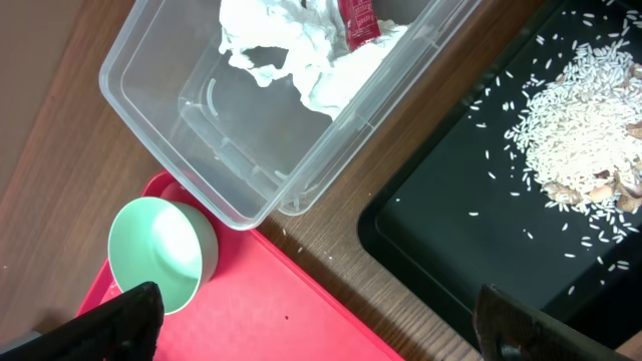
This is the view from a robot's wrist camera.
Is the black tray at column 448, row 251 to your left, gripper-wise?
no
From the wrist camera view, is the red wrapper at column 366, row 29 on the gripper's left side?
no
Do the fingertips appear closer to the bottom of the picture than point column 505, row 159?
yes
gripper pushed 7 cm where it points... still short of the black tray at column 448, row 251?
yes
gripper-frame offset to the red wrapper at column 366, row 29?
right by 3.7 cm, up by 7.3 cm and forward by 20.8 cm
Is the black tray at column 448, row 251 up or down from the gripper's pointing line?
down
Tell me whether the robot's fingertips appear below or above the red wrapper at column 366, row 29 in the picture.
below
